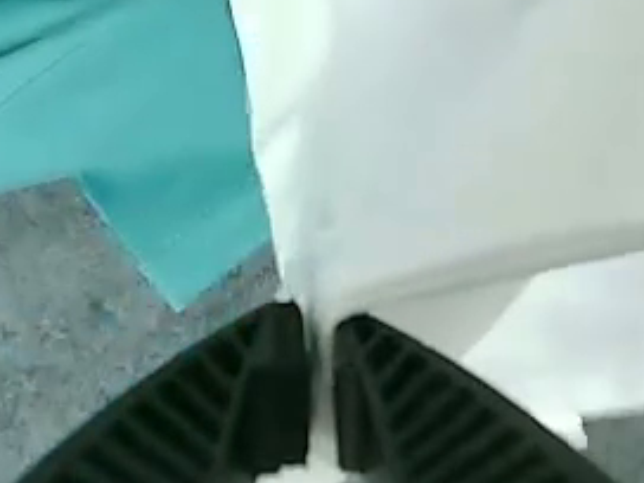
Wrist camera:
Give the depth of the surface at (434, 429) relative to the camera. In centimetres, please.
11.3 cm.

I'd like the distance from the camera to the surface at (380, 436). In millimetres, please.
115 mm.

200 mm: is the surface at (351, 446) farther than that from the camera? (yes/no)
No.

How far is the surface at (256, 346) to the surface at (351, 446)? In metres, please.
0.016 m.

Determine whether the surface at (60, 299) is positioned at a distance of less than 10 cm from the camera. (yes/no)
No.

